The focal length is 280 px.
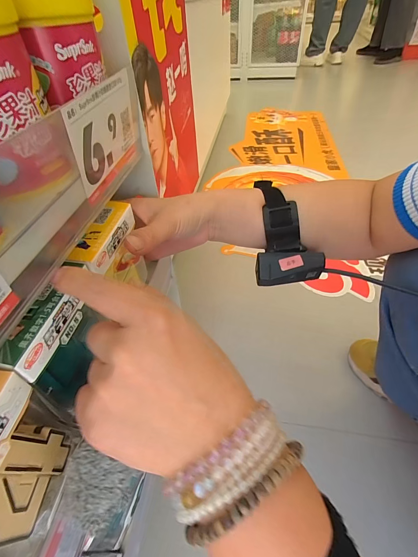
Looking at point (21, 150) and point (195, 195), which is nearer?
point (21, 150)

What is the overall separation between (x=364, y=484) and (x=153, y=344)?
1.790 feet

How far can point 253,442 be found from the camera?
129 mm

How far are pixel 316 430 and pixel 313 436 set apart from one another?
13 millimetres

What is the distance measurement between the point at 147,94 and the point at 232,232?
1.171 ft

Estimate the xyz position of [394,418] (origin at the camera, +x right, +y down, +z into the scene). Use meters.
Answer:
(0.346, 0.262, 0.520)

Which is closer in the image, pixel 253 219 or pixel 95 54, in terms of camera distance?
pixel 95 54

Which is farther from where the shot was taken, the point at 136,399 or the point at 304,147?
the point at 304,147

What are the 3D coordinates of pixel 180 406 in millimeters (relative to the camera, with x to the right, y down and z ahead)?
(-13, 59, 128)

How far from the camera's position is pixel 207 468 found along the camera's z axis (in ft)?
0.40

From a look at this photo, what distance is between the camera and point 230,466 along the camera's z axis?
4.83 inches

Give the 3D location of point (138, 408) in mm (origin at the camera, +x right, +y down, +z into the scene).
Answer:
(-32, 58, 125)

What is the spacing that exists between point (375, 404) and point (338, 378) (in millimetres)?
77

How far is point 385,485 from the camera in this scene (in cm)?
46.7

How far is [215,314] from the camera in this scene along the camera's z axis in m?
0.70

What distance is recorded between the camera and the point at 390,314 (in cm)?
32.9

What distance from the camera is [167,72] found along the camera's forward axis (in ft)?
1.91

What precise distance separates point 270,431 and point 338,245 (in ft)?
0.74

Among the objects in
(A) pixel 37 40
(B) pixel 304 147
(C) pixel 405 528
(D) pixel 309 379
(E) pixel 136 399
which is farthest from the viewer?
(B) pixel 304 147

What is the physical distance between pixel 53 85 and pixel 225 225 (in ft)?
0.58

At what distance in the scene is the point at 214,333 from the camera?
0.67 meters

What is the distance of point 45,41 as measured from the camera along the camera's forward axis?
15.8 centimetres

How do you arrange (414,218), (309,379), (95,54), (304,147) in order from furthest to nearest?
(304,147) → (309,379) → (414,218) → (95,54)
